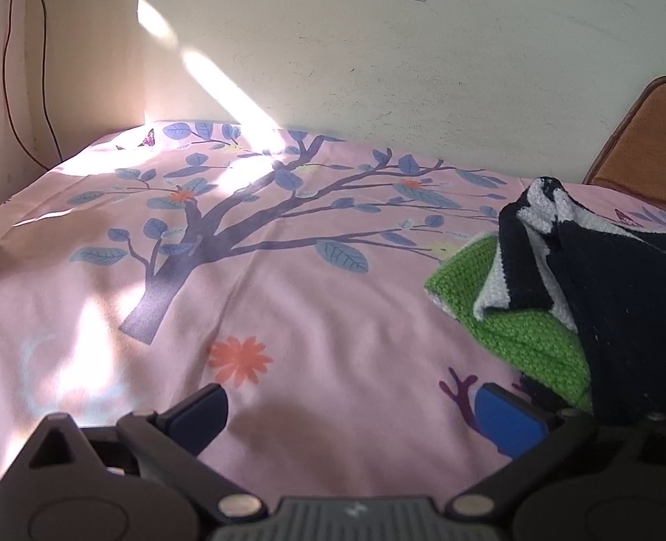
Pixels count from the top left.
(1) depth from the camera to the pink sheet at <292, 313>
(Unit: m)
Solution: 0.208
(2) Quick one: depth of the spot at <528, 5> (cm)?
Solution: 34.1
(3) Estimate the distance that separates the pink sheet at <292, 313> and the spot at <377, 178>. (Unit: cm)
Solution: 22.9
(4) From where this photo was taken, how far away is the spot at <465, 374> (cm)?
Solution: 17.9
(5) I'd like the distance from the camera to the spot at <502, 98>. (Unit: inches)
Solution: 16.3
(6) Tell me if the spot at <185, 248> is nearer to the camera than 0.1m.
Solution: no
